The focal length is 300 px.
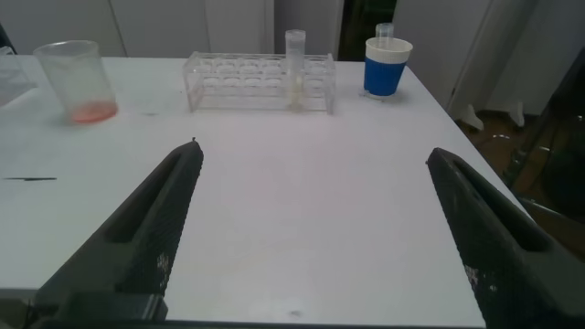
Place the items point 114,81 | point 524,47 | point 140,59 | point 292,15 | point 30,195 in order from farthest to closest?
point 524,47 > point 292,15 > point 140,59 > point 114,81 > point 30,195

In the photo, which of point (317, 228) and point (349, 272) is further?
point (317, 228)

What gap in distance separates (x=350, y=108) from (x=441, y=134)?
0.149 meters

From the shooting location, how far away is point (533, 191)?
1.349 meters

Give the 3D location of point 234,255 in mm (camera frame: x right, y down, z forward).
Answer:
(-53, 84, 284)

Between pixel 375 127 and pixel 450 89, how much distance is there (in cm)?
137.1

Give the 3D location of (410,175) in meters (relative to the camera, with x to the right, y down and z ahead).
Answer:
(0.154, 0.009, 0.378)

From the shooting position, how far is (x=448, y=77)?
1.543m

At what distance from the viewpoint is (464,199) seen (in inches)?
3.75

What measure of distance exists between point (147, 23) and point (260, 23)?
1.956 feet

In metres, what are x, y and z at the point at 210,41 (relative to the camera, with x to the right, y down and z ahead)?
(-0.367, -0.583, 1.365)

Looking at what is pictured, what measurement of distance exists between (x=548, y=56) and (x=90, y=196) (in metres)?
2.203

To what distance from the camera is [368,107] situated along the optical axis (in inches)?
20.19

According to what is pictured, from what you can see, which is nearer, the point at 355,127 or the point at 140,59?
the point at 355,127

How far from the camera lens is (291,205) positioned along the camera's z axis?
1.096ft

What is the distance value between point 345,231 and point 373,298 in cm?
7.2

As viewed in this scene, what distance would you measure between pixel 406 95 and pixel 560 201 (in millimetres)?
1227

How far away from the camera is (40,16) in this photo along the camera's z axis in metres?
1.220

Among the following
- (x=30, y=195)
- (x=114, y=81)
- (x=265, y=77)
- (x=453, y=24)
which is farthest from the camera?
(x=453, y=24)

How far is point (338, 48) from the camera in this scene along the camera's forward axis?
122.9 cm

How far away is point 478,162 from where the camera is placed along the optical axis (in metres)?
0.401

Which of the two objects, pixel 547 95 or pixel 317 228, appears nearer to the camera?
pixel 317 228

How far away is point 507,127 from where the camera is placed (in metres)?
1.772
